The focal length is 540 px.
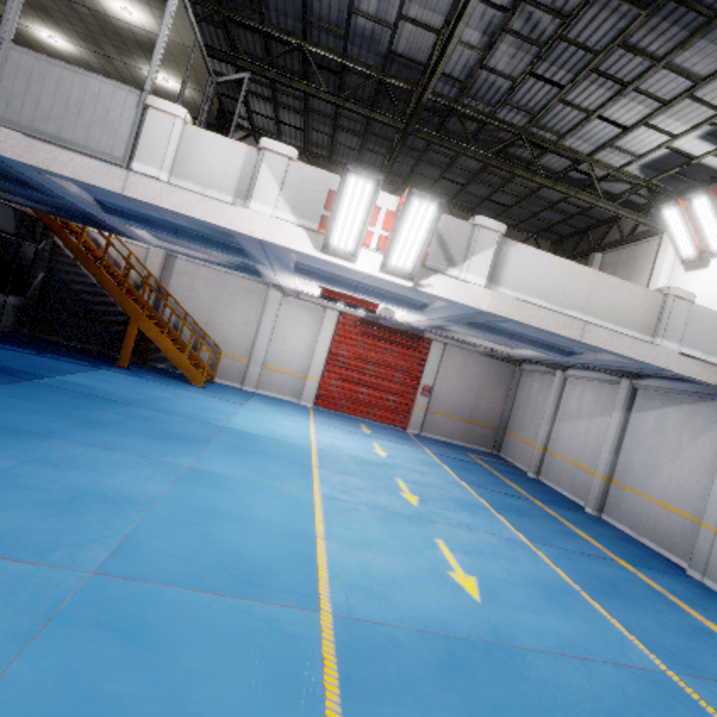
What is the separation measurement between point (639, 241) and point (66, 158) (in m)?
14.4

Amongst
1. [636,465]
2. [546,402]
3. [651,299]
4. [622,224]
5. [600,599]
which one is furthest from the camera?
[546,402]

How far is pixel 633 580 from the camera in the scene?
8.68 meters

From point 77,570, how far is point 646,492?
11.9 m

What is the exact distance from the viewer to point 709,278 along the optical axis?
39.9ft

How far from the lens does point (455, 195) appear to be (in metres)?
20.2

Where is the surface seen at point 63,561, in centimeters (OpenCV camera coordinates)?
(-253, 179, 504)

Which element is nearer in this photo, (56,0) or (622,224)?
(56,0)

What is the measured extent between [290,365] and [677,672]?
1687 cm

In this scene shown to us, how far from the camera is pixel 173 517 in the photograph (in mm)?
6645

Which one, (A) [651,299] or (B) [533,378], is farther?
(B) [533,378]

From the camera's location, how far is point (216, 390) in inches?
727

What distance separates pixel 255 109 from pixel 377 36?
7562mm

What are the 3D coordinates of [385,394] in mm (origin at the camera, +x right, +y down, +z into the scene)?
(1180, 1438, 21426)

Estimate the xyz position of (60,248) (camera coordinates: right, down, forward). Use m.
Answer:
(-10.03, -3.72, 20.18)

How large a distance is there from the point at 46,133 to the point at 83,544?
643cm

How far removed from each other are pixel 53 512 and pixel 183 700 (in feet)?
10.5

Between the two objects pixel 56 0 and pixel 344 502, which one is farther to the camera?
pixel 56 0

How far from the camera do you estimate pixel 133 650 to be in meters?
4.00

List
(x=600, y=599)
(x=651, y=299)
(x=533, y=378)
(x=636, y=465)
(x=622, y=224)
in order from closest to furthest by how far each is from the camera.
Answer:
(x=600, y=599)
(x=651, y=299)
(x=636, y=465)
(x=622, y=224)
(x=533, y=378)

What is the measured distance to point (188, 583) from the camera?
16.9 ft

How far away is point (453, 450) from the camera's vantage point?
19553 mm

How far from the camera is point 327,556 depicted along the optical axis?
21.5 feet
